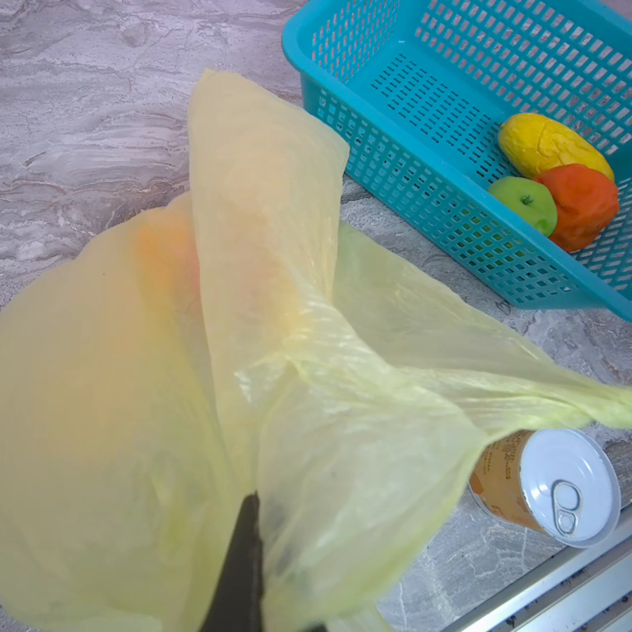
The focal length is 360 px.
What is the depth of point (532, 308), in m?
0.33
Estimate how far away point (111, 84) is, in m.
0.38
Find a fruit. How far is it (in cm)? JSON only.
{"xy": [539, 143], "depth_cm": 36.2}
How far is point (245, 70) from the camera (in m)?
0.41
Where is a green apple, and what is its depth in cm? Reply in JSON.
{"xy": [525, 196], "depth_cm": 30.4}
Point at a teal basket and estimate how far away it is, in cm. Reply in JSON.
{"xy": [416, 73], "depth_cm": 42.7}
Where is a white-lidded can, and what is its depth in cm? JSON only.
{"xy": [543, 477], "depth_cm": 25.2}
